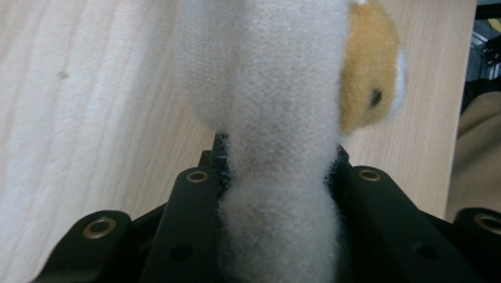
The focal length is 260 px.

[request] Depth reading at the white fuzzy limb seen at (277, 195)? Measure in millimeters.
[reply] 69
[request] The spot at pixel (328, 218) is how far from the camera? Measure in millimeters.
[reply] 70
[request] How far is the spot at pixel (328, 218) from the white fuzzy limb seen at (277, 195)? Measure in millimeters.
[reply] 15
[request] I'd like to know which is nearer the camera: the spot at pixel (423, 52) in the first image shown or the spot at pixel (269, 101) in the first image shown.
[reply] spot at pixel (269, 101) in the first image shown
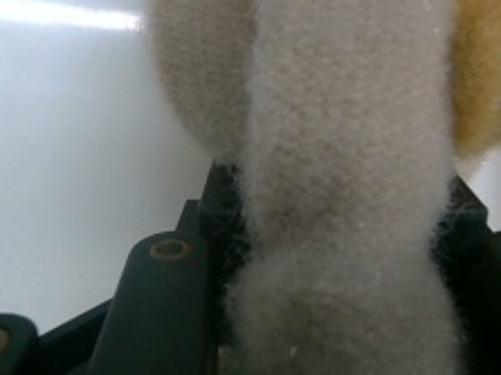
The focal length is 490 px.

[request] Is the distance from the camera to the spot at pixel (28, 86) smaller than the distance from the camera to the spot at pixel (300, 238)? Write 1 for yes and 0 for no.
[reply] 0
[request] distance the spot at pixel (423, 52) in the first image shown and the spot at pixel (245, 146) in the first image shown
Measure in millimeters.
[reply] 172
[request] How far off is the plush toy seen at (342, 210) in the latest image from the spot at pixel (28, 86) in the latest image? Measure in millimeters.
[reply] 99
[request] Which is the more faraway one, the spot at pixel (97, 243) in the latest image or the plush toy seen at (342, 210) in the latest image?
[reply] spot at pixel (97, 243) in the latest image
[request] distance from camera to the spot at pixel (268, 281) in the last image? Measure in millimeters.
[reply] 70
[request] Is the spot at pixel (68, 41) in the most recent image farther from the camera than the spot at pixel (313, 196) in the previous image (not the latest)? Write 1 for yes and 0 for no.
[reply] 1
